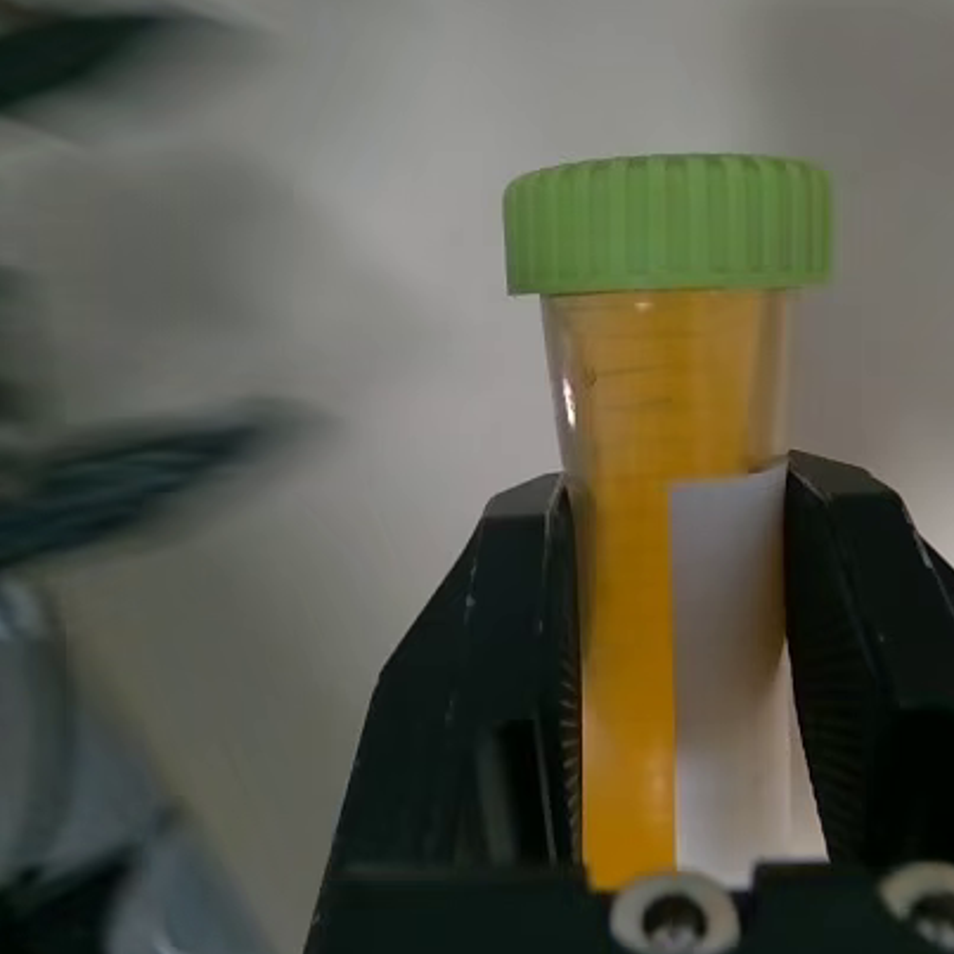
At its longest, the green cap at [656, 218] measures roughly 3.0 centimeters.
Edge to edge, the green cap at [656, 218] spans 1.1 centimeters.
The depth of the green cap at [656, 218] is 7.9 centimeters.
